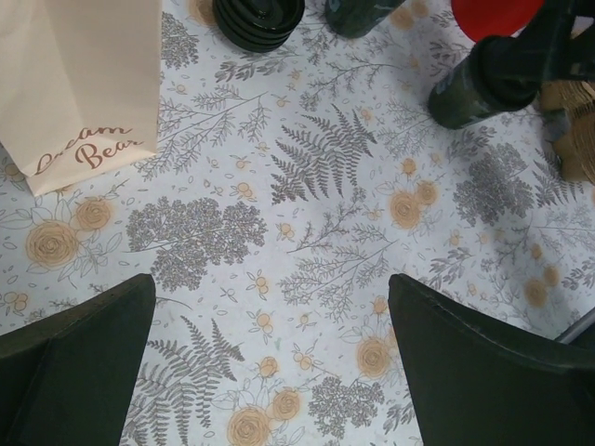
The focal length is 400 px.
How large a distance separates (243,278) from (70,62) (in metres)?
0.232

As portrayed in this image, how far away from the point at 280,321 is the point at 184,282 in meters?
0.101

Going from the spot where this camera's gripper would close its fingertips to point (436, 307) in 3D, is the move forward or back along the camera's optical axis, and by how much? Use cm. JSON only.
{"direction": "back", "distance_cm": 4.0}

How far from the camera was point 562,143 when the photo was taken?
0.595 metres

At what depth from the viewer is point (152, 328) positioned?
0.346 metres

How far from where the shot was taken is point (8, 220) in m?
0.319

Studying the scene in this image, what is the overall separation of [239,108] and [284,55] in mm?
91

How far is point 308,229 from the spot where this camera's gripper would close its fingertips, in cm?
27.7

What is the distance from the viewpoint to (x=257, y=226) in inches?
15.90

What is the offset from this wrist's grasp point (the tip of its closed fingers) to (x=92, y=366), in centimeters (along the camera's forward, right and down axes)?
(-5.3, -4.2, 1.5)

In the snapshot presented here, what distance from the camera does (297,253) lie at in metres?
0.414

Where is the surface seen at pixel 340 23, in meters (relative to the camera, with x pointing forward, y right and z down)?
(0.476, 0.051, -0.236)

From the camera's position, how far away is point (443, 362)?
0.102 metres

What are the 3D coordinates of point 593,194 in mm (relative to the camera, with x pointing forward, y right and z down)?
(625, 450, -43)

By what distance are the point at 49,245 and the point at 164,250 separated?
0.309 ft

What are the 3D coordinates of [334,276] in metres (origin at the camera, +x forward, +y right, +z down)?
(0.426, 0.038, 0.057)

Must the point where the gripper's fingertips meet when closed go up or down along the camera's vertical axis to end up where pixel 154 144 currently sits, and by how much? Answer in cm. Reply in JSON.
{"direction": "up", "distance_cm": 9.0}

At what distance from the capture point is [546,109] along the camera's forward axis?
609 millimetres

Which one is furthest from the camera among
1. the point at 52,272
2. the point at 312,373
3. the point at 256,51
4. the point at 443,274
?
the point at 443,274

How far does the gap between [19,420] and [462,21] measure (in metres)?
0.668

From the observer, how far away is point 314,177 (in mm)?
440

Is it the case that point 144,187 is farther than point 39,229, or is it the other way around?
point 144,187

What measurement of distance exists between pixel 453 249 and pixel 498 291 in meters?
0.084

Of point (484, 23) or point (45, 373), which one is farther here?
point (484, 23)

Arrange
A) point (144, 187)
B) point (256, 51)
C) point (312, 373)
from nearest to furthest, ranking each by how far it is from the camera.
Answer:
1. point (144, 187)
2. point (312, 373)
3. point (256, 51)

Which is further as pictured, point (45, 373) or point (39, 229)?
point (39, 229)

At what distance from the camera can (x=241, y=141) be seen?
415mm
